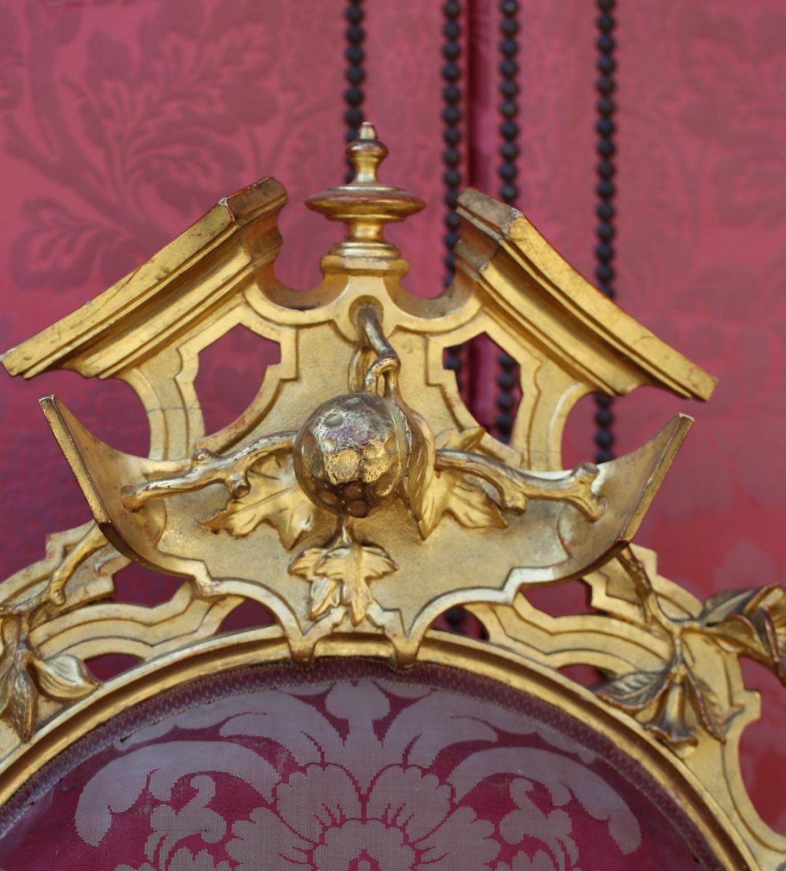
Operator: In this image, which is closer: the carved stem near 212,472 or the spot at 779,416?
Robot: I'd say the carved stem near 212,472.
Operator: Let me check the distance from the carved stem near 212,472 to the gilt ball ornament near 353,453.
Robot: About 6.8 cm.
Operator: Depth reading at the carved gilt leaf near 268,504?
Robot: I'd say 84.0 cm.
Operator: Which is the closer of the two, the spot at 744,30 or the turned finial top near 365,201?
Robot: The turned finial top near 365,201 is in front.
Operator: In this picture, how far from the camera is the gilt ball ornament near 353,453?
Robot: Approximately 79.1 cm.
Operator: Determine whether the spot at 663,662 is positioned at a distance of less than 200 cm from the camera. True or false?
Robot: true
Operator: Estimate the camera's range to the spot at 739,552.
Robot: It's 103.5 cm away.
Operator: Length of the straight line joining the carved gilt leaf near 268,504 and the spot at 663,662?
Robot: They're about 17.7 cm apart.
